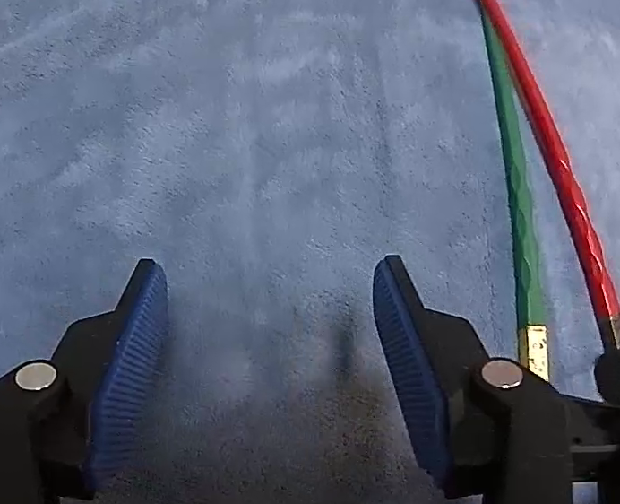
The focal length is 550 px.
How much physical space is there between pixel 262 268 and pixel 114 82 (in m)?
0.09

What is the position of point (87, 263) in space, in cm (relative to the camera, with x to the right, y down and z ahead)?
(-6.9, 0.6, 16.3)

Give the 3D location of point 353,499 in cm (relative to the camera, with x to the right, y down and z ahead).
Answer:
(1.3, 7.2, 14.7)

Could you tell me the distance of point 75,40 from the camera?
193mm

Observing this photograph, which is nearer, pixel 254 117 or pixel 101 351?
pixel 101 351

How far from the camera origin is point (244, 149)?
18.3 cm

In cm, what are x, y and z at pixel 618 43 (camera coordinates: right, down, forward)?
(15.4, -9.2, 22.6)

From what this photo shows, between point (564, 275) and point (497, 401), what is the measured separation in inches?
4.57

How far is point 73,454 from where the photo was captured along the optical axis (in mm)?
69

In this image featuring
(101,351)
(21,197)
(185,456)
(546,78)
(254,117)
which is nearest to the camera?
(101,351)

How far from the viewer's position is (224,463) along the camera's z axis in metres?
0.15

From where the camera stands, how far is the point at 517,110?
7.90 inches

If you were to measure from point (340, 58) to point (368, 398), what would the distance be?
125 mm

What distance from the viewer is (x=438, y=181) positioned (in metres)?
0.19

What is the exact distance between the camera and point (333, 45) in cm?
20.5

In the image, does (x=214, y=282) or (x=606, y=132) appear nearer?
(x=214, y=282)

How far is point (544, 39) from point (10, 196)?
0.750 ft

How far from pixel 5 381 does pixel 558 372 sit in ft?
0.51

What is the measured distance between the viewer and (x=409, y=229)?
179 millimetres

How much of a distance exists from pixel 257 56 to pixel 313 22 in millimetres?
30

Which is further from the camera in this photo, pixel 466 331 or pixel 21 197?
pixel 21 197

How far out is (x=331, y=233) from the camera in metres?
0.18

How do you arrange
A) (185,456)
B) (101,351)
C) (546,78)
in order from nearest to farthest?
(101,351), (185,456), (546,78)
